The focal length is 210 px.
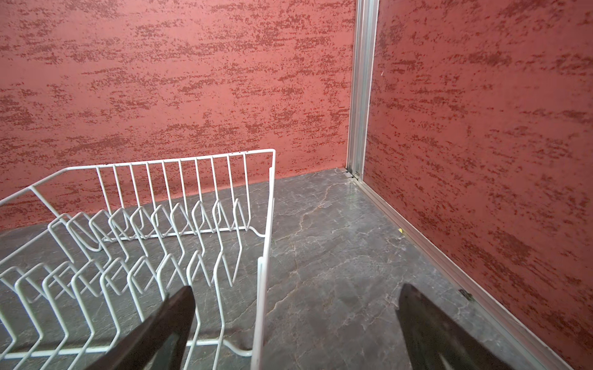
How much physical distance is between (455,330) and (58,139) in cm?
58.1

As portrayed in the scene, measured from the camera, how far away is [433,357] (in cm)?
7.4

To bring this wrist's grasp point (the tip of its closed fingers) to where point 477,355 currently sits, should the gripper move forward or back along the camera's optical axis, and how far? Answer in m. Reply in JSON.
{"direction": "back", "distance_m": 0.038}

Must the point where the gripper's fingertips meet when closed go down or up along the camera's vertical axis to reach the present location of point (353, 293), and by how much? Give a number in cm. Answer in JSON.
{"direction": "down", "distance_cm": 7.5}

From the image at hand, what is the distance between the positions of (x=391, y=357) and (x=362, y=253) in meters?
0.115

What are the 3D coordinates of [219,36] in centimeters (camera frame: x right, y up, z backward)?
(-13.2, 24.0, -37.3)

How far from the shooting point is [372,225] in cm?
33.6

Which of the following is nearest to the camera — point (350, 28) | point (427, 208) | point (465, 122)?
point (465, 122)

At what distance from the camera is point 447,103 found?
0.294 m

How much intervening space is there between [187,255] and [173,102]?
26.9 centimetres

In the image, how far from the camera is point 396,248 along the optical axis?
29.3 cm

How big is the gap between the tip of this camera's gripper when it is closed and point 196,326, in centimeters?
19.1

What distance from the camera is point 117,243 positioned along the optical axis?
1.124 feet

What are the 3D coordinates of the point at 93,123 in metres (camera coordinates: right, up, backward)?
(-0.364, 0.096, -0.380)

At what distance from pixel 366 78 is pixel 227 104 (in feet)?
0.982

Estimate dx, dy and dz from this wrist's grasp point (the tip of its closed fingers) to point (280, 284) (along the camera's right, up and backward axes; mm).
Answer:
(-14, -72, -166)

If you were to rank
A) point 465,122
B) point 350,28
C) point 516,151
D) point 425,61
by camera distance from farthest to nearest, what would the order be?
point 350,28 → point 425,61 → point 465,122 → point 516,151

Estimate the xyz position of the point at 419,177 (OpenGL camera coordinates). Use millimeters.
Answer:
(223, 4, -367)

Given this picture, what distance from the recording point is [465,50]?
0.854 ft

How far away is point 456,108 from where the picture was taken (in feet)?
0.925

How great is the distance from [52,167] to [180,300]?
1.692 ft

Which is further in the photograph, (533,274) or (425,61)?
(425,61)

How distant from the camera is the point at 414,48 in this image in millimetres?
333

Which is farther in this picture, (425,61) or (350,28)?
(350,28)

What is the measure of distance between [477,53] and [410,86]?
0.351 ft

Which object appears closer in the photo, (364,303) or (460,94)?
(364,303)

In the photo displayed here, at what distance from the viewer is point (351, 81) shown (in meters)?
0.474
